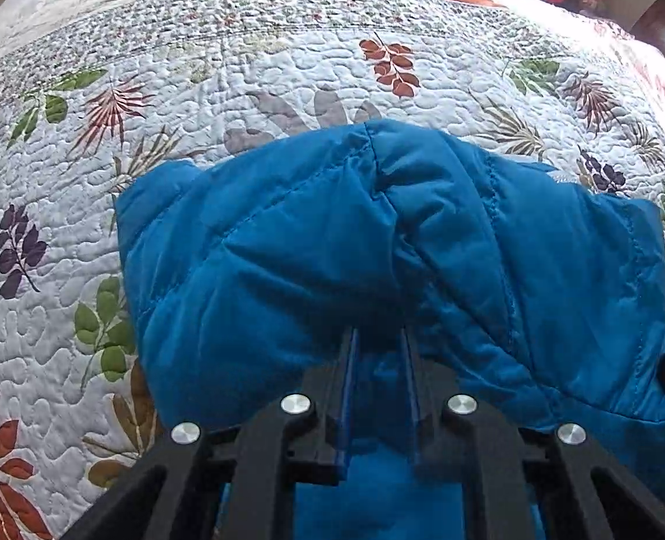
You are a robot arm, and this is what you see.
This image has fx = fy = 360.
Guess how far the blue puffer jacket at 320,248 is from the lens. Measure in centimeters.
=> 12.2 cm
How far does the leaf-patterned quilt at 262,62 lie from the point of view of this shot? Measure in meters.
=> 0.290 m
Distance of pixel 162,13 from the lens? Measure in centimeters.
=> 32.4 cm
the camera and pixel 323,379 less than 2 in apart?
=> nope
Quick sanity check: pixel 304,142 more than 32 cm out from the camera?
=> nope
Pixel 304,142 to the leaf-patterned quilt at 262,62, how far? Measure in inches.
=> 8.4 in
